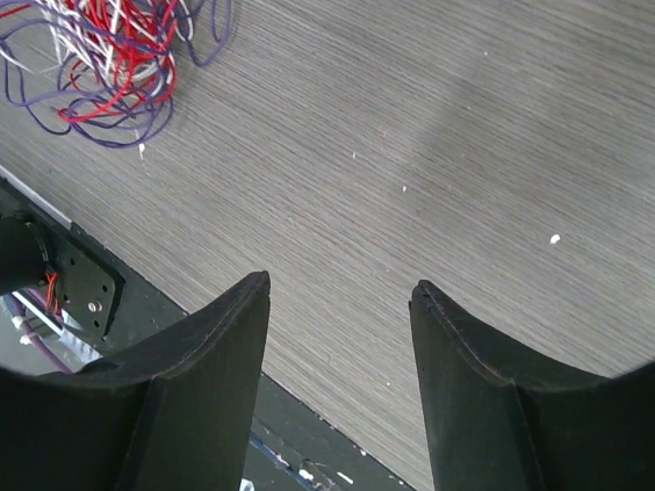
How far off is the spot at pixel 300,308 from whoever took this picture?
Around 30.2 centimeters

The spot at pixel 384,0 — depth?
Around 22.4 centimeters

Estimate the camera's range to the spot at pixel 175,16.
Around 27.9 centimeters

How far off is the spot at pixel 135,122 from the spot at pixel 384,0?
Around 19.7 centimeters

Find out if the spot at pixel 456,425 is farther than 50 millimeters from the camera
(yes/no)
Yes

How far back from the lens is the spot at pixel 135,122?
Around 32.5 centimeters

